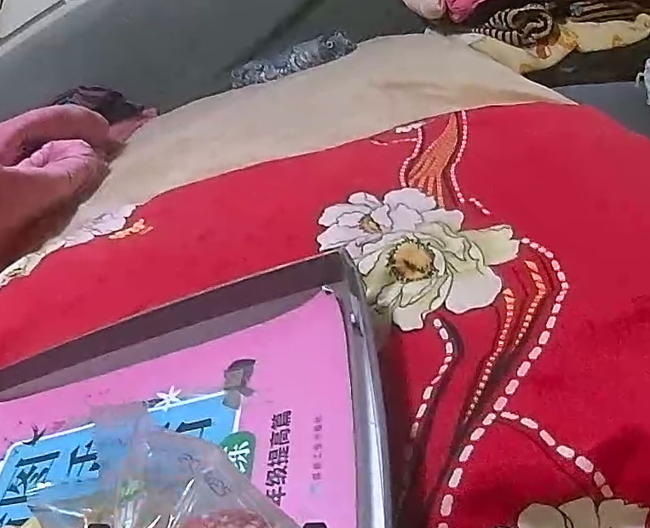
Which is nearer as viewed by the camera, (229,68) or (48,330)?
(48,330)

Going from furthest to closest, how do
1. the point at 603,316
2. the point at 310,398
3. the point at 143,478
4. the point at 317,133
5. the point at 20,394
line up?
the point at 317,133, the point at 20,394, the point at 310,398, the point at 603,316, the point at 143,478

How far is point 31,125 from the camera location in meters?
1.149

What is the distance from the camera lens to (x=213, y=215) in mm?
521

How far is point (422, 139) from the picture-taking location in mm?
520

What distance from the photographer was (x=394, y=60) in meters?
1.142

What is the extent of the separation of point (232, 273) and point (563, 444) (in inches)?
11.01

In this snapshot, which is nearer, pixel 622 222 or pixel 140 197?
pixel 622 222

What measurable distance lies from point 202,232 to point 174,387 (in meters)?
0.235

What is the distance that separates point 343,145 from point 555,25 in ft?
3.637

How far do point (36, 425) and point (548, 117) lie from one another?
1.722ft

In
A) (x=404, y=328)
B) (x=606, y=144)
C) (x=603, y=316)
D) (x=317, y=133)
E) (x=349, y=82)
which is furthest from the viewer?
(x=349, y=82)

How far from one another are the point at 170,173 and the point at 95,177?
0.394 metres

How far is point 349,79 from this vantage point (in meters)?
1.102

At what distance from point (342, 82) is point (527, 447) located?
41.30 inches

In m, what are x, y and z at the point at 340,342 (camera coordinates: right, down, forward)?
(0.007, 0.038, 0.252)

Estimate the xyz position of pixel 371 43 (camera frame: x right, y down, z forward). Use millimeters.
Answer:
(186, -758, 1673)

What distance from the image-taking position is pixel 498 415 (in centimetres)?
17.5

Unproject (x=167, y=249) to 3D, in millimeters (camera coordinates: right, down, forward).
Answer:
(-146, -16, 479)

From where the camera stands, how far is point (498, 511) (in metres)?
0.152

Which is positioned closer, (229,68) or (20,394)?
(20,394)

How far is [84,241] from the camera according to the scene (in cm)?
59.3

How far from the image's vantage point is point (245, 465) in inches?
8.18
